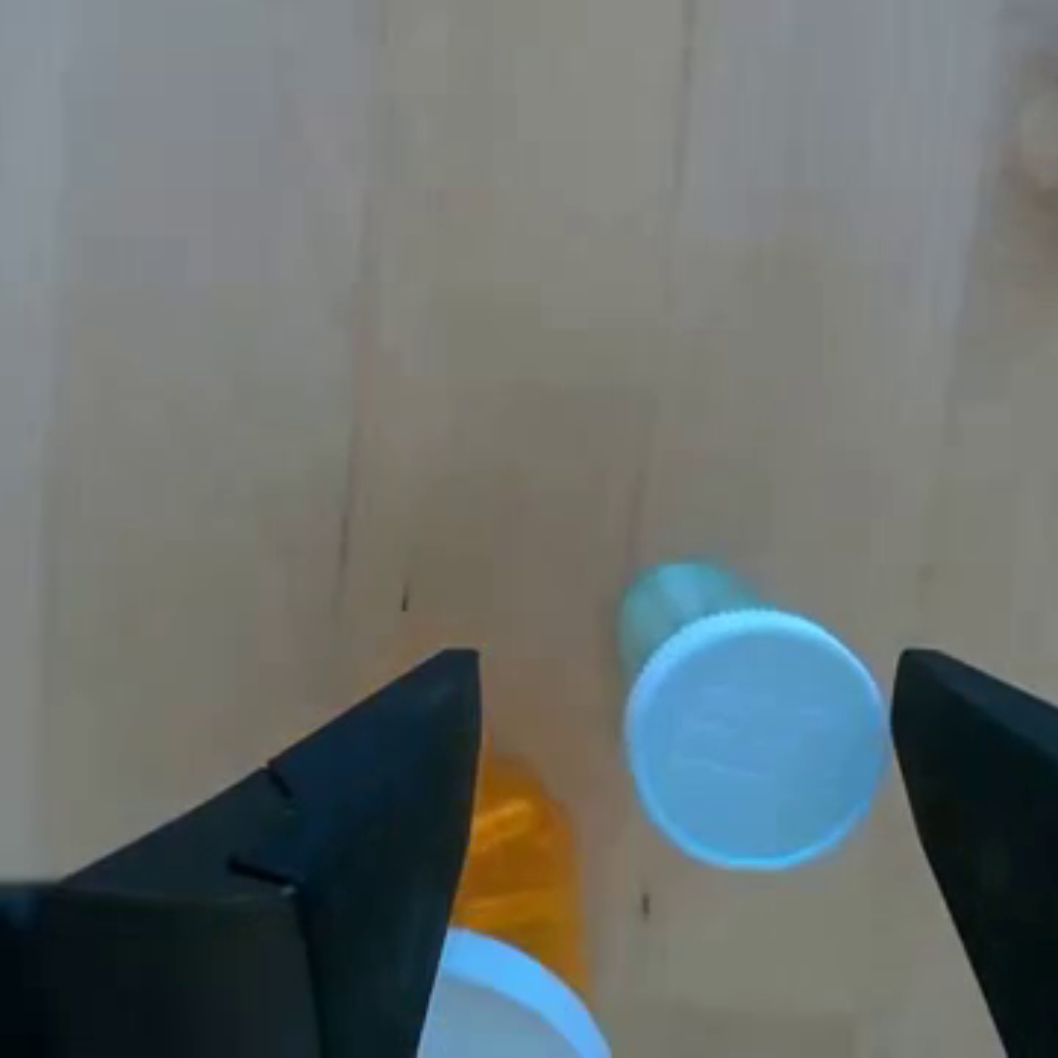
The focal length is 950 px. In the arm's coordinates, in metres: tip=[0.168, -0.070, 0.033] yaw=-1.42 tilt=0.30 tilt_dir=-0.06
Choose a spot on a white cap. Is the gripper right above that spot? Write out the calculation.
White cap: at (750, 733)
Going straight down, the gripper lands at: (684, 703)
Offset right in the image ≈ 0.004 m
Offset up in the image ≈ 0.000 m
Image right, in the arm's axes = (cos(yaw), sin(yaw)) = (cos(-1.42), sin(-1.42)) = (0.150, -0.989)
Image up, in the arm's axes = (-sin(yaw), cos(yaw)) = (0.989, 0.150)
Move = offset right * image right + offset up * image up = 0.004 * (0.150, -0.989) + 0.000 * (0.989, 0.150) = (0.001, -0.004) m
Target = tip + move = (0.168, -0.070) + (0.001, -0.004) = (0.169, -0.074) m
Distance to move = sqrt(0.001^2 + (-0.004)^2) = 0.004 m
Lined up (within 0.02 m)? 0.004 < 0.02, so yes
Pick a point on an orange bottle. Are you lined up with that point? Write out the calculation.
Orange bottle: at (518, 839)
Going straight down, the gripper lands at: (684, 703)
Offset right in the image ≈ -0.020 m
Offset up in the image ≈ -0.032 m
Image right, in the arm's axes = (cos(yaw), sin(yaw)) = (cos(-1.42), sin(-1.42)) = (0.150, -0.989)
Image up, in the arm's axes = (-sin(yaw), cos(yaw)) = (0.989, 0.150)
Move = offset right * image right + offset up * image up = -0.020 * (0.150, -0.989) + (-0.032) * (0.989, 0.150) = (-0.035, 0.015) m
Target = tip + move = (0.168, -0.070) + (-0.035, 0.015) = (0.133, -0.055) m
Distance to move = sqrt((-0.035)^2 + 0.015^2) = 0.038 m
Lined up (within 0.02 m)? 0.038 >= 0.02, so no
